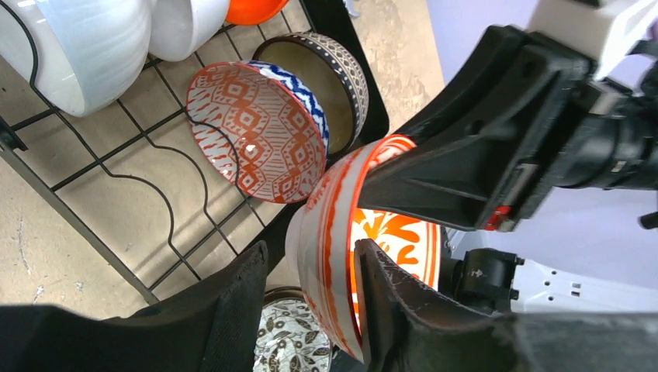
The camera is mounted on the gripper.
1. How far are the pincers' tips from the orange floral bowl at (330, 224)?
17 millimetres in a straight line.
